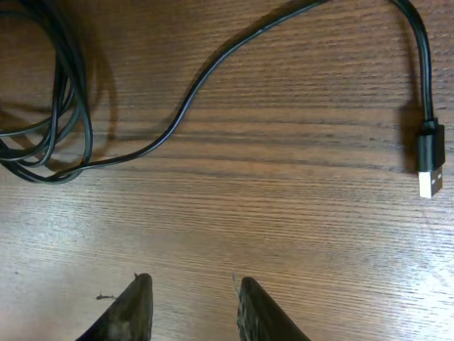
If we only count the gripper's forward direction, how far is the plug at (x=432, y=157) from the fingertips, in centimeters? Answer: 5.0
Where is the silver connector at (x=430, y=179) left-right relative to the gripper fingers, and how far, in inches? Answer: 3.9 right
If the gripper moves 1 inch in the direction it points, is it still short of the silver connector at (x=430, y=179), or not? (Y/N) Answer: Y.
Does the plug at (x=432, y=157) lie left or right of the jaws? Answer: right
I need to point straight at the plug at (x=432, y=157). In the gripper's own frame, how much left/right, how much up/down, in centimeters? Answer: 9.7 right / 2.3 up
